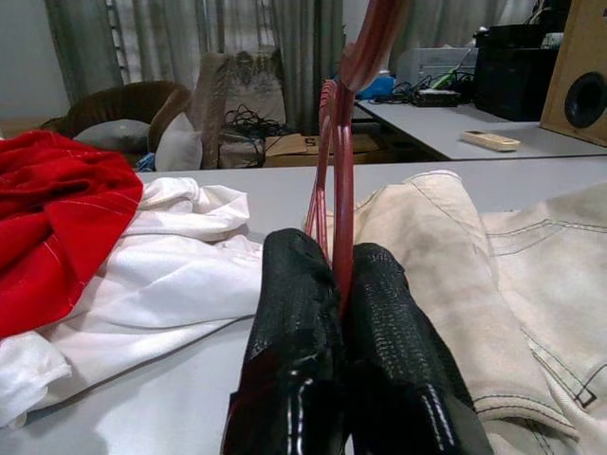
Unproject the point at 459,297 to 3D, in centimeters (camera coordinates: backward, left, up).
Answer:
(-21.5, -8.9, -4.0)

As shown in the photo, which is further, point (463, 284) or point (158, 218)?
point (158, 218)

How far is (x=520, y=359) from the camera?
0.18 meters

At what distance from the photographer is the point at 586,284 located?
0.26 meters

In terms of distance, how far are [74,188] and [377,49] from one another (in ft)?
0.99

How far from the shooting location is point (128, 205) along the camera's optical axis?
32.0 centimetres

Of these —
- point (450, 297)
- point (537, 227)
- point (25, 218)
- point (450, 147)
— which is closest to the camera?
point (450, 297)

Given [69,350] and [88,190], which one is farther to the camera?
[88,190]

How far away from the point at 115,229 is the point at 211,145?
1112 mm

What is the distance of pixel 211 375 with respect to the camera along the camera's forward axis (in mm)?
261

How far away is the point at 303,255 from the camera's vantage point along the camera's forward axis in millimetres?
78

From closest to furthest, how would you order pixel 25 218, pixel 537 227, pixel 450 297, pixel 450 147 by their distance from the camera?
1. pixel 450 297
2. pixel 25 218
3. pixel 537 227
4. pixel 450 147

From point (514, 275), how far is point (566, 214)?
106mm

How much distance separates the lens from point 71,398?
9.66 inches

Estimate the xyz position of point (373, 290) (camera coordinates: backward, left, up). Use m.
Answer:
(-0.071, -0.013, -0.012)

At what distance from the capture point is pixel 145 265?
287 millimetres

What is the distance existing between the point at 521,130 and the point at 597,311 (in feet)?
2.83

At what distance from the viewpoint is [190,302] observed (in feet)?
0.95

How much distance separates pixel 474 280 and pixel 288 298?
0.19 meters

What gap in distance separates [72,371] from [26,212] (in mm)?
122

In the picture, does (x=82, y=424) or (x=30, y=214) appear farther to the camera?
(x=30, y=214)

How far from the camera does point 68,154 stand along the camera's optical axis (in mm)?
334

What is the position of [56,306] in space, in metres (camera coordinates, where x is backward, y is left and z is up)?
(-0.236, 0.149, -0.050)
